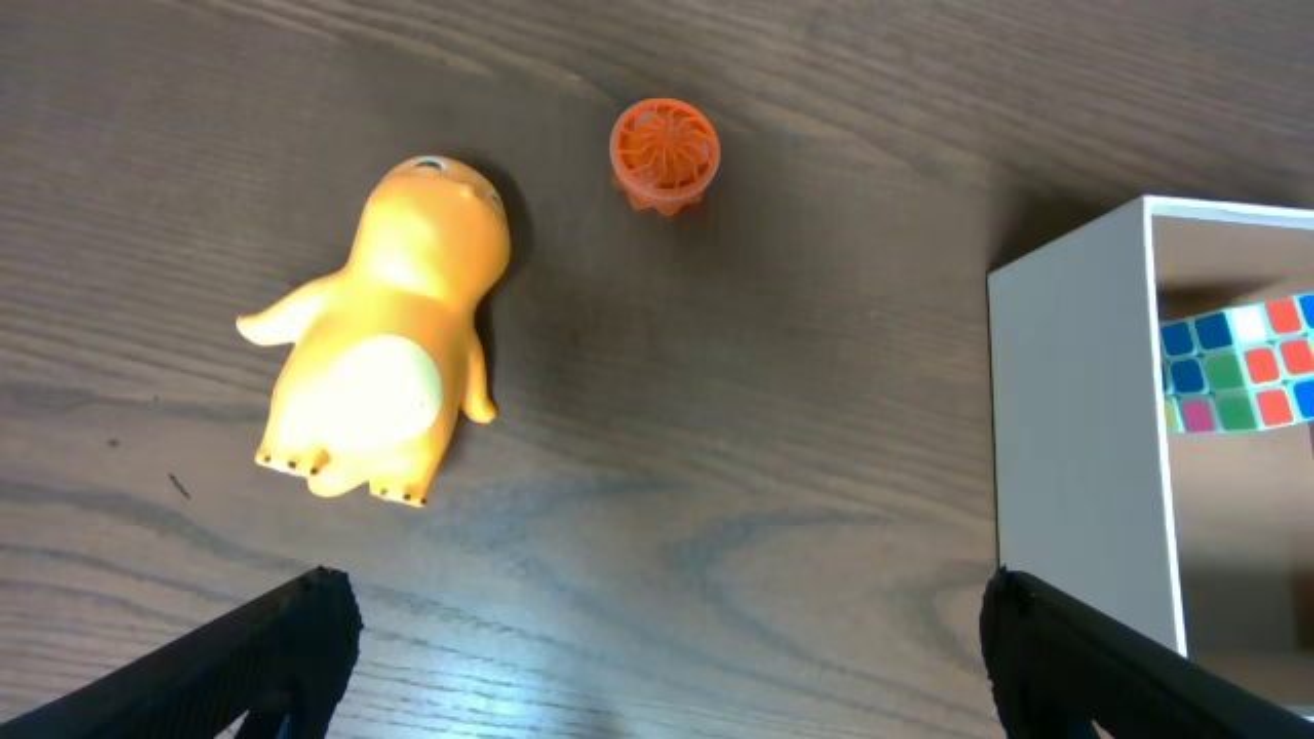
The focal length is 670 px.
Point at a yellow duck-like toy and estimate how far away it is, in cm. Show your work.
Pixel: (384, 370)
Edges: (356, 484), (381, 182)
Size in the image = sqrt((381 - 356)^2 + (484 - 182)^2) = 303 px
Physical size ≈ 11.5 cm
Depth = focal length * physical size / size in the image = 670 * 11.5 / 303 = 25.4 cm
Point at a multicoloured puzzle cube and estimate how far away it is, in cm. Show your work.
Pixel: (1239, 352)
Edges: (1236, 306), (1243, 429)
Size in the image = sqrt((1243 - 1236)^2 + (429 - 306)^2) = 123 px
Physical size ≈ 5.6 cm
Depth = focal length * physical size / size in the image = 670 * 5.6 / 123 = 30.5 cm
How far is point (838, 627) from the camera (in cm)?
30.9
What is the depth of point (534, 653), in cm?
29.1
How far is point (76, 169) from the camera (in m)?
0.30
